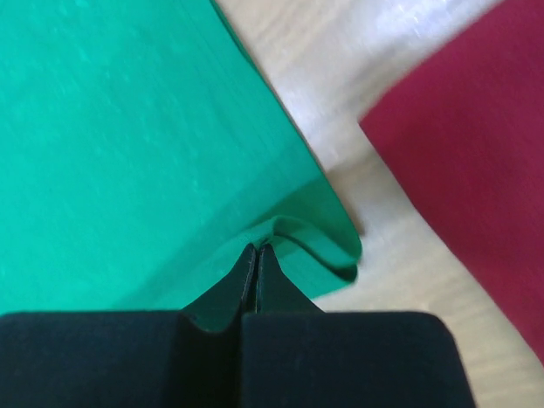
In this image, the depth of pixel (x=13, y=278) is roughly 12.2 inches.
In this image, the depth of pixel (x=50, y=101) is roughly 8.9 inches.
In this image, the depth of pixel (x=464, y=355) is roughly 7.7 inches.
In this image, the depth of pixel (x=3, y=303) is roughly 13.0 inches.
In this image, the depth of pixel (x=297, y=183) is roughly 7.5 inches.
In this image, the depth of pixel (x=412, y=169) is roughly 5.2 inches.
